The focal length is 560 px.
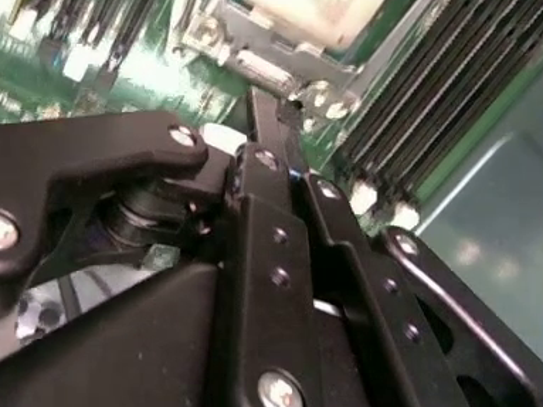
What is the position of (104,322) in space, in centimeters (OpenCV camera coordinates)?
(-2.1, 1.5, 7.0)

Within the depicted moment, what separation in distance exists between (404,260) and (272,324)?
5.2 centimetres

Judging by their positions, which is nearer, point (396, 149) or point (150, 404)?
point (150, 404)

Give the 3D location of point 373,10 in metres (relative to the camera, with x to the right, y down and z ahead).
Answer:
(0.034, -0.064, 0.185)

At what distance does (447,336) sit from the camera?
0.371 feet

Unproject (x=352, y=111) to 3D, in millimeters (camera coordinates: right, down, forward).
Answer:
(30, -35, 211)

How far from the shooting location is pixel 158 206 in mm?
109

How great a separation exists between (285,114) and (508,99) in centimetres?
10.2

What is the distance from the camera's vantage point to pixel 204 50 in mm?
189

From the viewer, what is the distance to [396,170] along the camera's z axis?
22.5 cm

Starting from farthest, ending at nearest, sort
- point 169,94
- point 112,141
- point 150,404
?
point 169,94
point 112,141
point 150,404

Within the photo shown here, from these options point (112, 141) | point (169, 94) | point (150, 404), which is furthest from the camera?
point (169, 94)

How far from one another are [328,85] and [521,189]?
75 millimetres

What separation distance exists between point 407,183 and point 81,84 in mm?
132

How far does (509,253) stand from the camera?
195 mm

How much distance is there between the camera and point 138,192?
0.350 ft

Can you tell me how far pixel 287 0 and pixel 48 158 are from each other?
0.392ft

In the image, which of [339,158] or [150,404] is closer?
[150,404]

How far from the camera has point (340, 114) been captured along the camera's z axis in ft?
0.69

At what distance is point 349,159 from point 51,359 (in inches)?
6.69

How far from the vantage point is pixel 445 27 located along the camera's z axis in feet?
0.65

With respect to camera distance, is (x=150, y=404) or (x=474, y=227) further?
(x=474, y=227)

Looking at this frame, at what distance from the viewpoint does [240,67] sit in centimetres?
19.4
